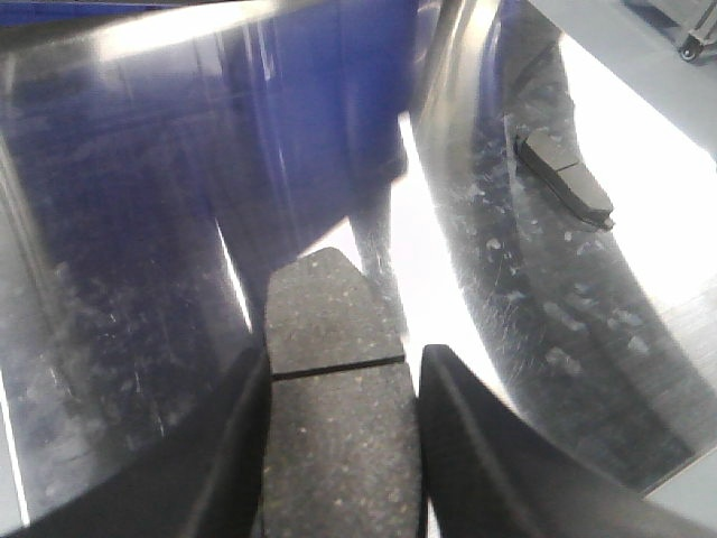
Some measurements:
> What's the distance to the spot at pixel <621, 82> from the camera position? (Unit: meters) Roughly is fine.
~0.61 m
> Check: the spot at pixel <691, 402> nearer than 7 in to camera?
nope
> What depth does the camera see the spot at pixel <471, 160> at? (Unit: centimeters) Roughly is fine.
~49 cm
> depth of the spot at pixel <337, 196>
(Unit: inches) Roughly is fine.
~17 in
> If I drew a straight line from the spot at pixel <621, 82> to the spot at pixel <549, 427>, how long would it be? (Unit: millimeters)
~433 mm
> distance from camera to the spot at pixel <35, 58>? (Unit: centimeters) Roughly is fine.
~48 cm
